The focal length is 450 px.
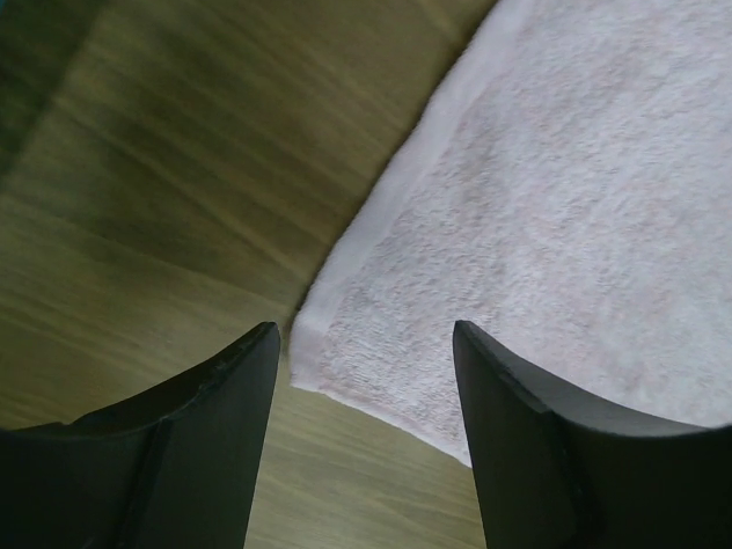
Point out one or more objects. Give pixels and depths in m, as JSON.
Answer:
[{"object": "towel", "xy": [551, 227], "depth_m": 0.187}]

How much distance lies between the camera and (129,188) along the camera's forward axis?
0.497ft

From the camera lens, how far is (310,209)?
16.7 cm

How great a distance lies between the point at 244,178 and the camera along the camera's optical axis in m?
0.159

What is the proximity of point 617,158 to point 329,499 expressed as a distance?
197mm

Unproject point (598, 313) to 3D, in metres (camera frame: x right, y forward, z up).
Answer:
(0.107, 0.206, -0.018)

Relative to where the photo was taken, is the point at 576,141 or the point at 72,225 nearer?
the point at 72,225

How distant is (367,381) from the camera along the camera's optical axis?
0.643 feet

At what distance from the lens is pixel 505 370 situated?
0.331 ft

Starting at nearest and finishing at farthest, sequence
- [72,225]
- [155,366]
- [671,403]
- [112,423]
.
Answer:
[112,423] → [72,225] → [155,366] → [671,403]

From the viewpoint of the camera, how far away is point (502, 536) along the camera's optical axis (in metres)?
0.098

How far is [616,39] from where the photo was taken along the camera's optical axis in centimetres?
16.3

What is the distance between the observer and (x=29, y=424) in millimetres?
170

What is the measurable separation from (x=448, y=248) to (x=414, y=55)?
0.073m

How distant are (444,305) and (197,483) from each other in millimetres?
129

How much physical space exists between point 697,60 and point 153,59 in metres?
0.197

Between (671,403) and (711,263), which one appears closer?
(711,263)

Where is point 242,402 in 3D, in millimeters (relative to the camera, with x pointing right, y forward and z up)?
(-29, 108, -30)
